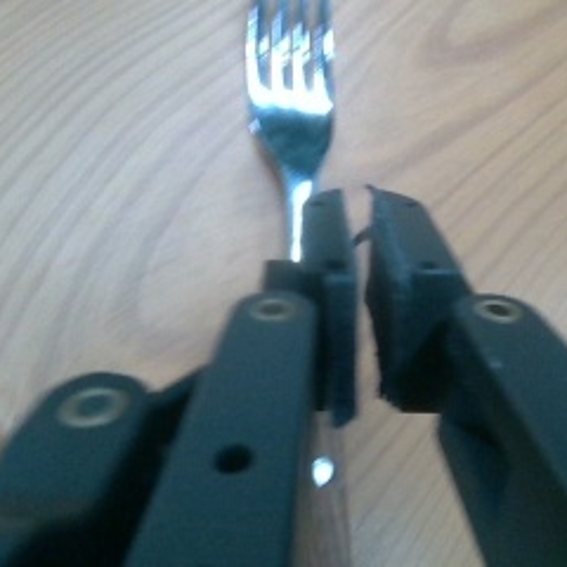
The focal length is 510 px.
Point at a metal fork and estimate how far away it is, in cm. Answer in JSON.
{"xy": [289, 41], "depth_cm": 14.7}
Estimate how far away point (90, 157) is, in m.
0.13
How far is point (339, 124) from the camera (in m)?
0.15
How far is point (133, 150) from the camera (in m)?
0.14
